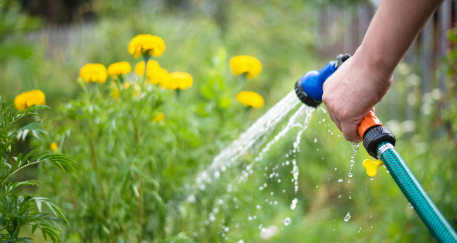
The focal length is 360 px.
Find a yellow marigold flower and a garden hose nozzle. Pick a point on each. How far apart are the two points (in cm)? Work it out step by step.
Yellow marigold flower: pixel (146, 45), depth ~ 58.7 cm
Garden hose nozzle: pixel (316, 82), depth ~ 47.2 cm
Difference in the image plane ~ 25.8 cm
Depth difference = 58.7 - 47.2 = 11.5 cm
Distance = sqrt(difference in the image plane**2 + depth difference**2) = sqrt(25.8**2 + 11.5**2) = 28.2 cm
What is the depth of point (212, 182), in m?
0.736
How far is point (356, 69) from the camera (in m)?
0.415
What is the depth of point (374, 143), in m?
0.400
